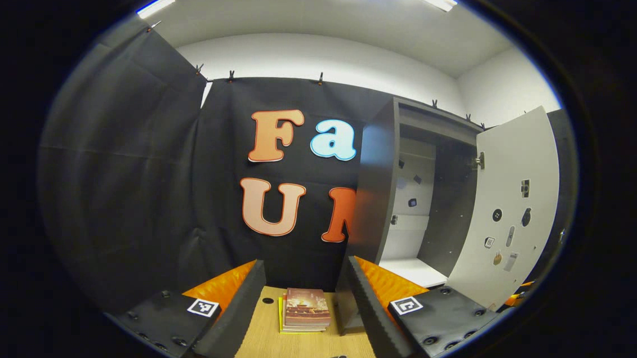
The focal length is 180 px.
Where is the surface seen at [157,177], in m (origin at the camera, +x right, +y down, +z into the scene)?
(-0.658, -0.008, 0.520)

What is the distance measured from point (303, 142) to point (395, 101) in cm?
56.0

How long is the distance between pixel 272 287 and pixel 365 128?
3.488 feet

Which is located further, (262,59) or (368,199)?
(262,59)

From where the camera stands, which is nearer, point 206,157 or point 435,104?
point 206,157

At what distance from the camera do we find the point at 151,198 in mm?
480

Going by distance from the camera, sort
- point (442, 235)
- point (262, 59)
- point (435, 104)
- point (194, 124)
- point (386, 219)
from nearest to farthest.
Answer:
point (386, 219) → point (442, 235) → point (194, 124) → point (262, 59) → point (435, 104)

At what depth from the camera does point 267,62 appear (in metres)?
0.870

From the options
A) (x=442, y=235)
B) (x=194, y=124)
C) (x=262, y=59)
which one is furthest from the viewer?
(x=262, y=59)

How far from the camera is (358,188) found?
2.465 feet

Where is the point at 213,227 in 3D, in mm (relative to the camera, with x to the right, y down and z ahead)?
(-565, 304, 826)

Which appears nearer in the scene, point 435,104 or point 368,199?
point 368,199

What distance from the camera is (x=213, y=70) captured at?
2.624ft

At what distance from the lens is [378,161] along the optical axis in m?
0.541

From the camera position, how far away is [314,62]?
920 millimetres

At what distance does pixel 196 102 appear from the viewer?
72.7cm

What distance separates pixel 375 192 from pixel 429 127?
0.967ft

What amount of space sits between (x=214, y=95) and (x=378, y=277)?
1149 millimetres

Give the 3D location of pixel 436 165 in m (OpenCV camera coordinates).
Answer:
(0.568, -0.072, 0.731)

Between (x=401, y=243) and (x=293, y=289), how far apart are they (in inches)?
22.06

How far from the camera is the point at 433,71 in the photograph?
3.641 feet

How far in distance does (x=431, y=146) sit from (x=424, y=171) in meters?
0.147

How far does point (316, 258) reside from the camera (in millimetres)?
873
